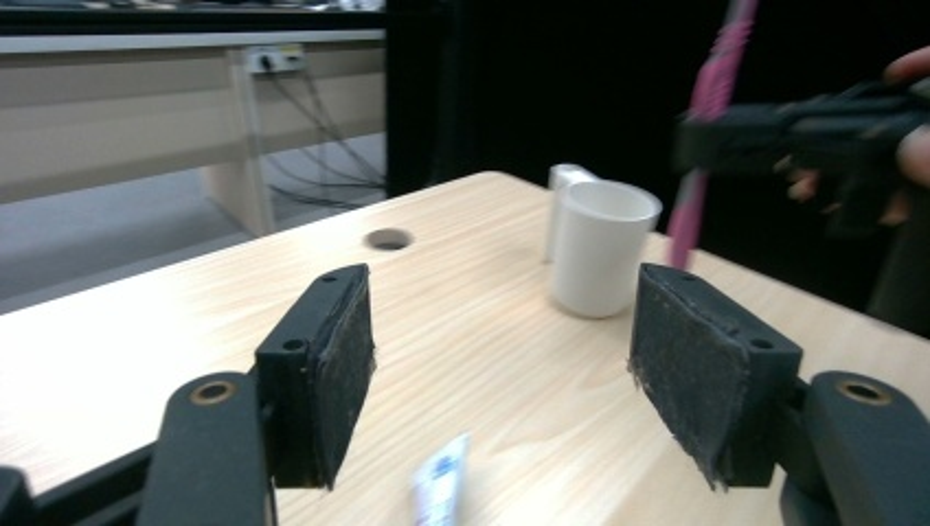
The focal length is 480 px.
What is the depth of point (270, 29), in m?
1.029
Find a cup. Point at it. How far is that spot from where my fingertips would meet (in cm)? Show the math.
Where the fingertips would meet: pixel (505, 294), depth ≈ 11.4 cm
Cup: pixel (602, 246), depth ≈ 36.2 cm
Ahead = object depth − fingertip depth = 36.2 − 11.4 = 24.8 cm
Right of the fingertips ≈ 9.5 cm
Down from the fingertips ≈ -2.0 cm
Total distance = √(ahead² + right² + down²) = √(24.8² + 9.5² + (-2.0)²) = 26.6 cm
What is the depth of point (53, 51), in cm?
111.9
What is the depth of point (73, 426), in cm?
28.3
